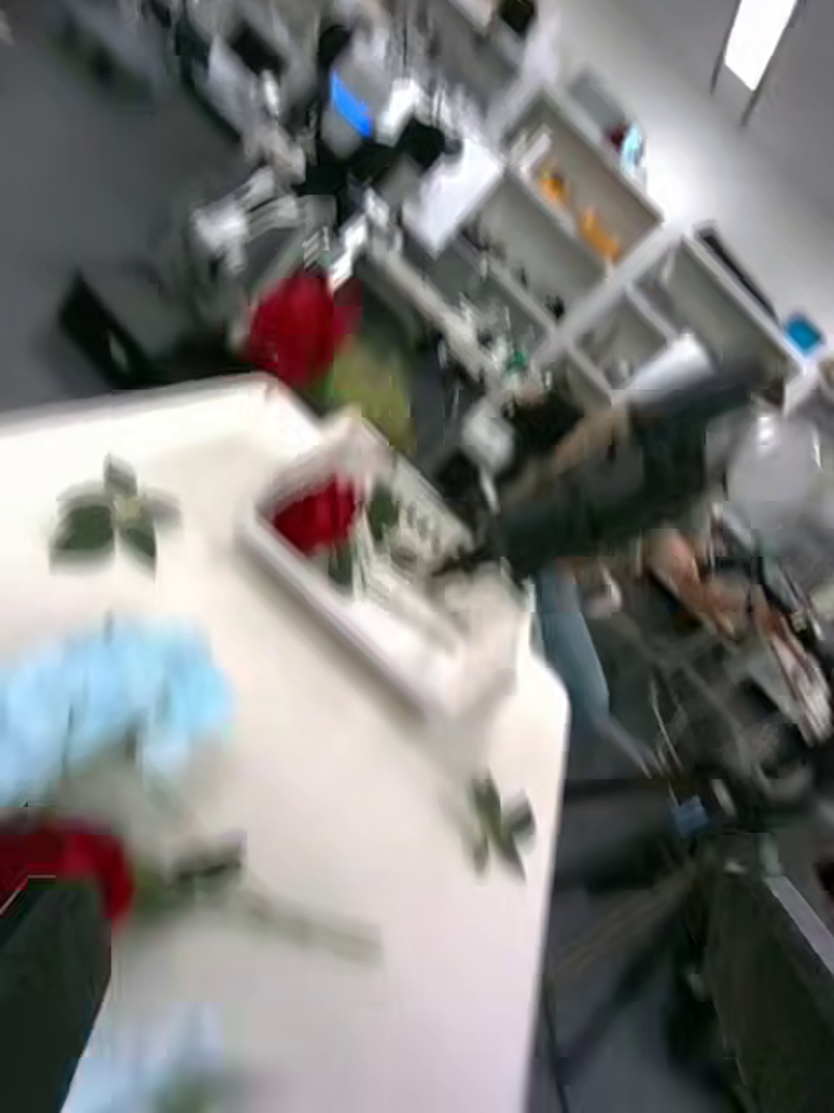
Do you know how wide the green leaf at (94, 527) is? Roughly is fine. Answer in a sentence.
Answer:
It's about 2 inches across.
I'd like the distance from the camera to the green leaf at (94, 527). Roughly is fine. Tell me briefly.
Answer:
24 inches or so.
